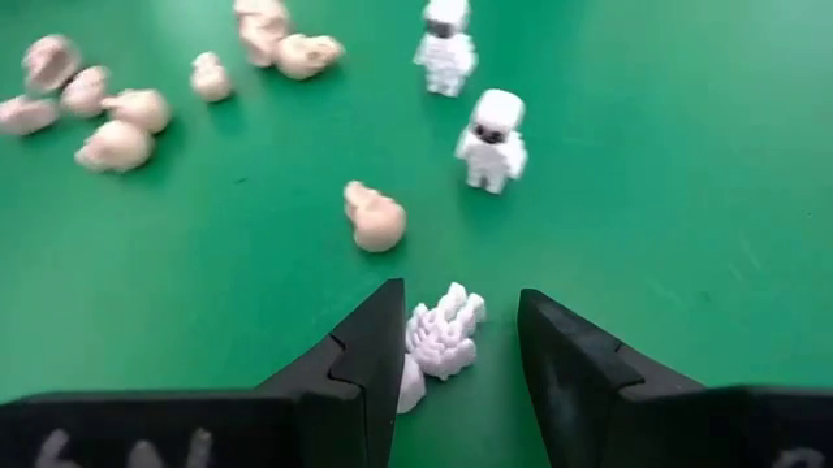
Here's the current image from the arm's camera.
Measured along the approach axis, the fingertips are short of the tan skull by 1.2 centimeters.
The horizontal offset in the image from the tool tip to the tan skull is 2.3 centimeters left.
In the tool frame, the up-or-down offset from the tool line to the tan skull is 1.9 centimeters up.
